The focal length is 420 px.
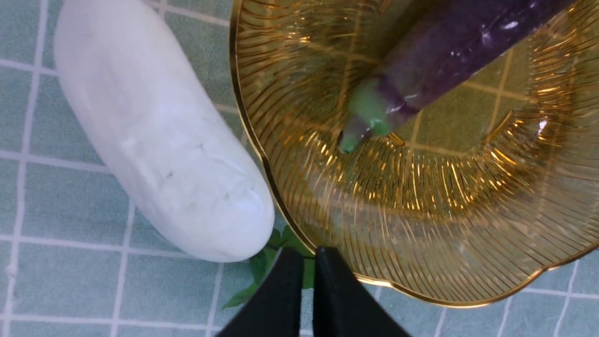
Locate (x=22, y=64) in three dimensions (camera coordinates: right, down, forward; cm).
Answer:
(-12.4, -4.9, 18.9)

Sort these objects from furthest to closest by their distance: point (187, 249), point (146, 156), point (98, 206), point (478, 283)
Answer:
point (478, 283)
point (98, 206)
point (187, 249)
point (146, 156)

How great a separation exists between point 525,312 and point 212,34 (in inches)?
10.40

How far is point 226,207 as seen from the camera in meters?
0.168

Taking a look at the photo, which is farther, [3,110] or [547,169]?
[547,169]

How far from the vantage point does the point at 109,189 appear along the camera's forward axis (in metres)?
0.206

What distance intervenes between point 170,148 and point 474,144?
7.10 inches

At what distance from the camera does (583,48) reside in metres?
0.258

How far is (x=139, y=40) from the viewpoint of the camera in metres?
0.156

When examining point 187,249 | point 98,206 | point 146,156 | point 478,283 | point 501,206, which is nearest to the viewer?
point 146,156

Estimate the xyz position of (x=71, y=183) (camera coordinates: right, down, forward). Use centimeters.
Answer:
(-10.9, 0.5, 20.1)

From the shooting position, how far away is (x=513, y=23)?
0.180 m

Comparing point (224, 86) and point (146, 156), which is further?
point (224, 86)

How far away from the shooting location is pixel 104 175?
0.671 ft

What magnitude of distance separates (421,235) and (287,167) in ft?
0.313

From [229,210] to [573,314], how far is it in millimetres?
268

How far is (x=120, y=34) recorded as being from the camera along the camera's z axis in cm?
15.3

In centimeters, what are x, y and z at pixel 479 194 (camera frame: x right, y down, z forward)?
(10.9, 1.3, 25.9)

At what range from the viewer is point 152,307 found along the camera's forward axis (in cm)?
22.1

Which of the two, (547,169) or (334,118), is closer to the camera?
(334,118)

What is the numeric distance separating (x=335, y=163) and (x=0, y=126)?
160 millimetres

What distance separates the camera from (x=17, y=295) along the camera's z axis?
20.4cm

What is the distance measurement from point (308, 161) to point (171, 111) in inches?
3.31
